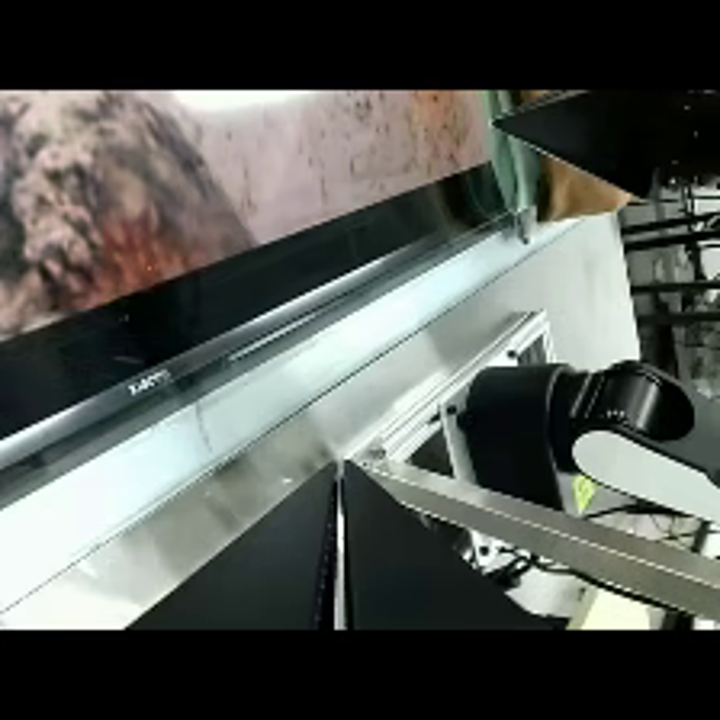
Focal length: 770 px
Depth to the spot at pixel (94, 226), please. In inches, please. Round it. 15 inches
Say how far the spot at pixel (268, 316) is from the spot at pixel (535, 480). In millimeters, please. 264 millimeters
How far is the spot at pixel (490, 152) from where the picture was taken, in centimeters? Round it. 74 centimeters
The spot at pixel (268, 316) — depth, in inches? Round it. 19 inches
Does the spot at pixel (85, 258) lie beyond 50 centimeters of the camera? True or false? false
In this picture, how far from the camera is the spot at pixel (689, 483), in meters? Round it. 0.53 meters
